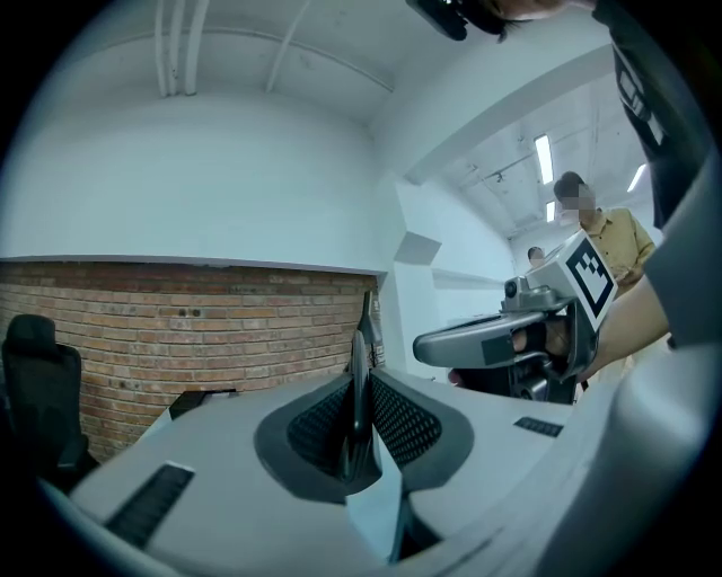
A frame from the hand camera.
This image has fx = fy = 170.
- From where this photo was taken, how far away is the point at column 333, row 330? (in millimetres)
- Depth: 926 mm.
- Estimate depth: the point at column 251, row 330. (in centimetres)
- About 69.5 cm.
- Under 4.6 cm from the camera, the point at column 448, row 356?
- no
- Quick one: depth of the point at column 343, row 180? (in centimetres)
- About 105.2 cm.
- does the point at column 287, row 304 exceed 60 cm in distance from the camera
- yes
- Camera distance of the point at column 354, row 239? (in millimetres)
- Roughly 990 mm.
